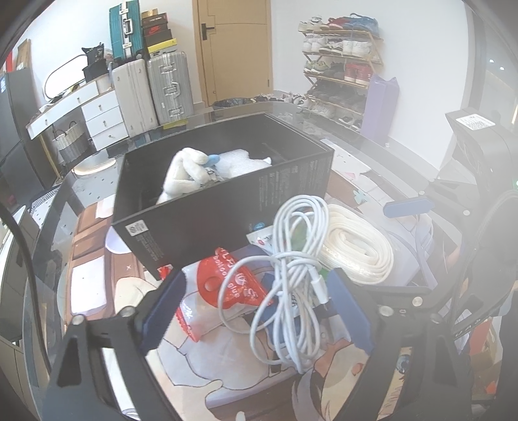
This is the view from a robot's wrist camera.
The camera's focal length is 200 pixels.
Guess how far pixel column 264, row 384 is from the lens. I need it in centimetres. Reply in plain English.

Pixel column 264, row 384 appears at a camera distance of 9.5 centimetres.

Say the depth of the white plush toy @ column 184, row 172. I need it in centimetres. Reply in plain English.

The range from the camera to the white plush toy @ column 184, row 172 is 16.1 centimetres.

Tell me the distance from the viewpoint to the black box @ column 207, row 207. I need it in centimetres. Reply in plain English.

The picture puts the black box @ column 207, row 207 at a depth of 12.6 centimetres.

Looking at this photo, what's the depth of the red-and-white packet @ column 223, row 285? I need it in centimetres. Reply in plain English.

The camera is separated from the red-and-white packet @ column 223, row 285 by 10.8 centimetres.

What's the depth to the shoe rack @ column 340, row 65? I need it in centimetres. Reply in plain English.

Along the camera's viewing axis, the shoe rack @ column 340, row 65 is 114.2 centimetres out.

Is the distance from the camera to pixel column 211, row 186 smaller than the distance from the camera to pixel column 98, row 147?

yes

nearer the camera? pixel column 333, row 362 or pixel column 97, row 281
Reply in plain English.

Comparing pixel column 333, row 362 with pixel column 97, row 281, the nearer to the camera is pixel column 333, row 362.

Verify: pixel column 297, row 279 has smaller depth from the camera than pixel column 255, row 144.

yes

